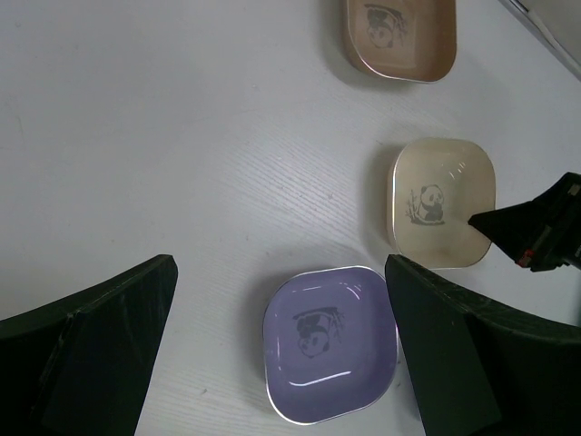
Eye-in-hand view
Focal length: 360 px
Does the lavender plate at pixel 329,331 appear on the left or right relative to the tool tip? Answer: Right
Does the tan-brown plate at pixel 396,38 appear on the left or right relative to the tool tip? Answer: Right
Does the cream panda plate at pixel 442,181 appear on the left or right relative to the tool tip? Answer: Right
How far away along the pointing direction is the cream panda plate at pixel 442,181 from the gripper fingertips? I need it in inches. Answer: 9 inches
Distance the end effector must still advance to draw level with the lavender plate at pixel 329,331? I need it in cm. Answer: 6 centimetres
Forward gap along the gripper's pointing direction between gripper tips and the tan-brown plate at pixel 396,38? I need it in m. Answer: 0.34 metres
